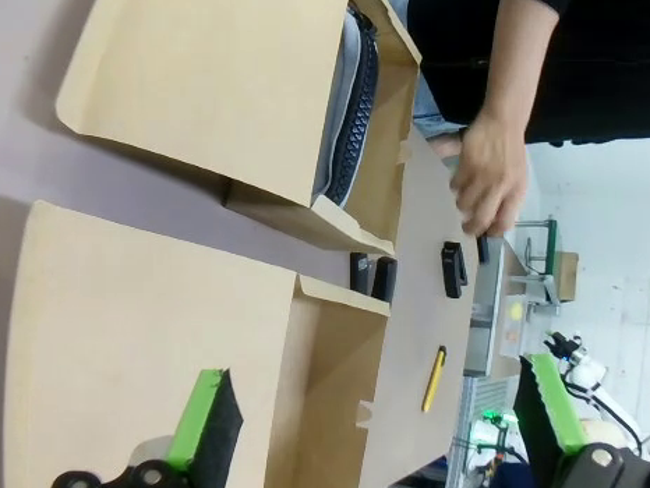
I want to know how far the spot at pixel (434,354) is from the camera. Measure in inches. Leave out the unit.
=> 37.3
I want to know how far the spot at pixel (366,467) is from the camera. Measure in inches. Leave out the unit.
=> 28.1
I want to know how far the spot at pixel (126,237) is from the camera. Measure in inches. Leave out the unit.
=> 10.7
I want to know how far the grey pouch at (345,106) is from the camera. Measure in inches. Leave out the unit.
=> 16.6
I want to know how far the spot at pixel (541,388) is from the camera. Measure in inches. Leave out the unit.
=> 4.6
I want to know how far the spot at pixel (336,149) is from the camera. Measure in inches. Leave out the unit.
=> 16.7
